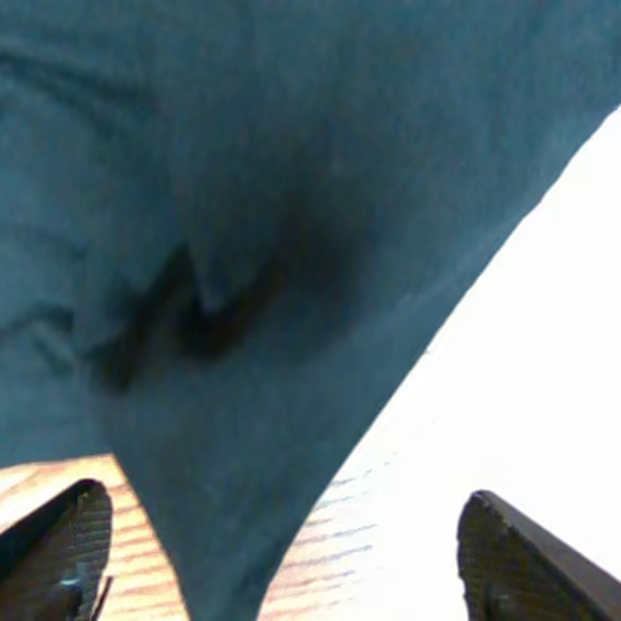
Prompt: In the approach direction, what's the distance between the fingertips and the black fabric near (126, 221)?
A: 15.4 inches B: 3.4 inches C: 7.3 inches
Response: B

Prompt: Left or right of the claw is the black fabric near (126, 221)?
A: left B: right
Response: A

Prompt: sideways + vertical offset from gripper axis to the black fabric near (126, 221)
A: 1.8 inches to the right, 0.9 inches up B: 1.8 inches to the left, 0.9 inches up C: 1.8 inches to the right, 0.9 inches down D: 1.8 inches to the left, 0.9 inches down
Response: B

